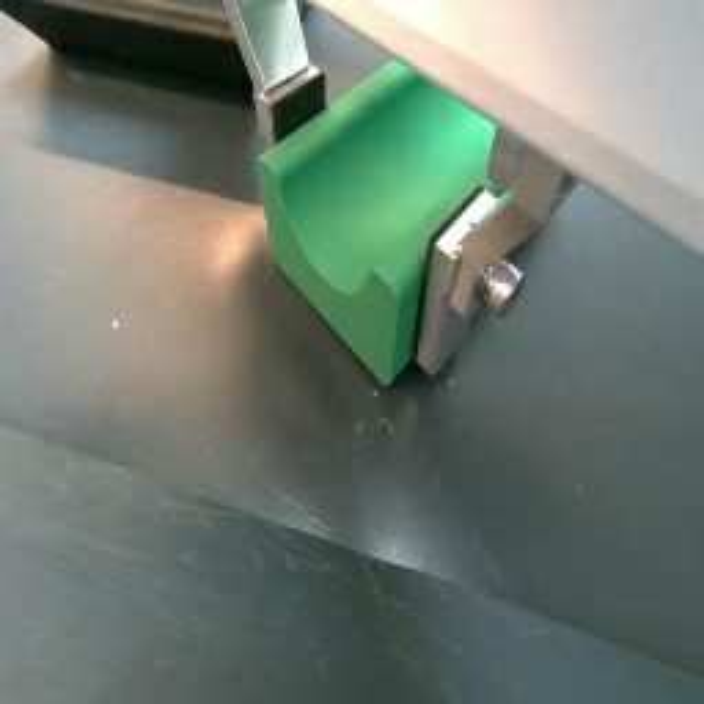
[request] What is the depth value of pixel (199,369)? No need to be exact.
[reply] 0.14 meters.
[request] What is the depth value of pixel (581,617)? No need to be exact.
[reply] 0.11 meters.
[request] What is the depth value of pixel (380,460)? No need to be exact.
[reply] 0.13 meters.
